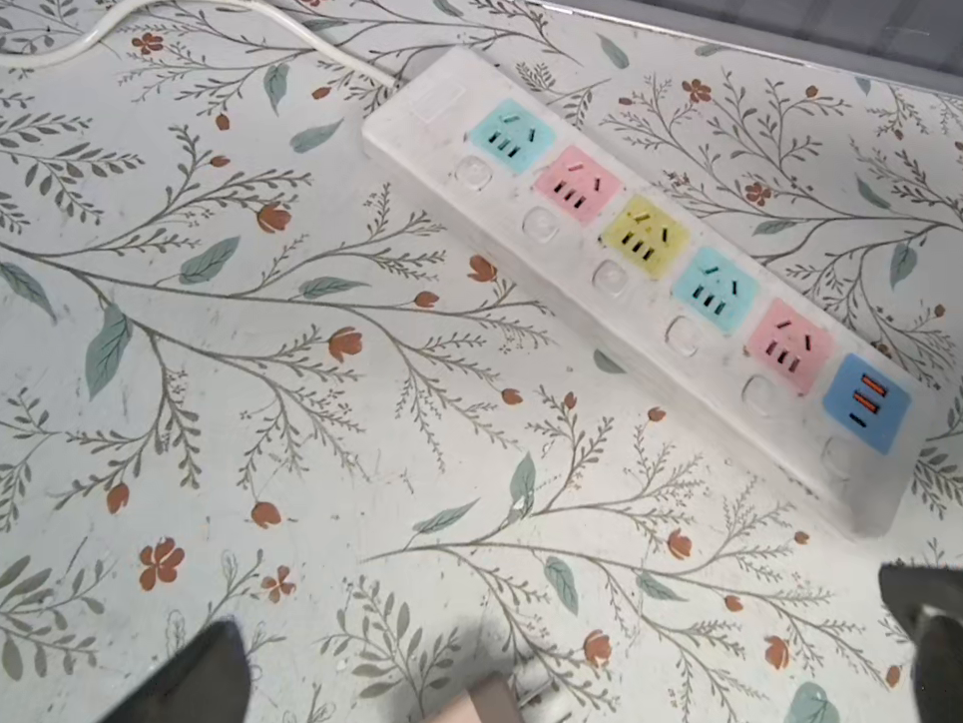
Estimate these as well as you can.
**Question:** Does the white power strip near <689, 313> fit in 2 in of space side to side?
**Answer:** no

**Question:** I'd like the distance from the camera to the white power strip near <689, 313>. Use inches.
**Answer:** Roughly 12 in from the viewpoint.

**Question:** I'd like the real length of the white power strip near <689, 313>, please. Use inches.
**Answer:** Maybe 12 in.

